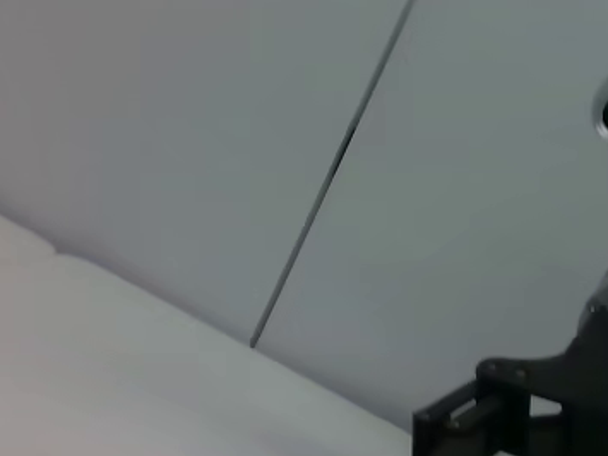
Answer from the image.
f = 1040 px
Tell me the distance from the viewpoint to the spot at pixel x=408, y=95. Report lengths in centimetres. 84.5 centimetres
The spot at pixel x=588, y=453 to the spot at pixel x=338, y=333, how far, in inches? 19.2 inches
